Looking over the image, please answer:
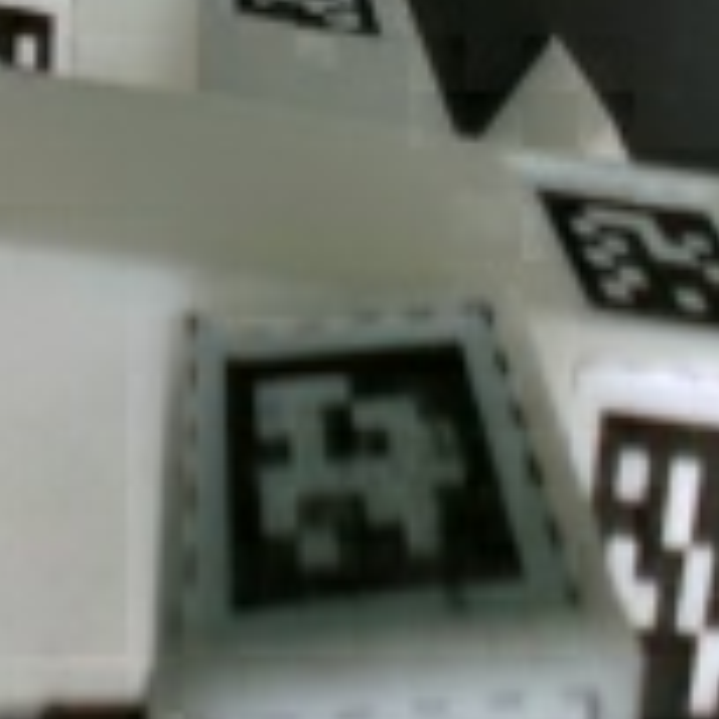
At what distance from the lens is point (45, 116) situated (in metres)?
0.121

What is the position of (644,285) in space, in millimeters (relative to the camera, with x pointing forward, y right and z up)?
(110, 28, 4)

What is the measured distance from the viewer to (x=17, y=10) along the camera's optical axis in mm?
160

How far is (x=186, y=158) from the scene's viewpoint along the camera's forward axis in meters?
0.119

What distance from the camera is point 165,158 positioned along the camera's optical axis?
119mm

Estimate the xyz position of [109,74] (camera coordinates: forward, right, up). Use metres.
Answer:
(0.164, -0.037, 0.024)

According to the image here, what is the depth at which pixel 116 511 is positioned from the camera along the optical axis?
11.1 cm

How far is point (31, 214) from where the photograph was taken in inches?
4.27

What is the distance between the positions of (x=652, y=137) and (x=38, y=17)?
11.3 centimetres

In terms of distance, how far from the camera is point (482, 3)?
199 millimetres

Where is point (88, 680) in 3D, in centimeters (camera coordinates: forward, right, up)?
(11.3, -2.7, -1.8)

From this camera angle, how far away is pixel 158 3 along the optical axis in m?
0.163

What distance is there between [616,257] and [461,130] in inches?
3.84

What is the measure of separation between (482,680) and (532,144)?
128 mm

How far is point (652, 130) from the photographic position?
0.686 ft

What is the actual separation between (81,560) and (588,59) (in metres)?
0.123
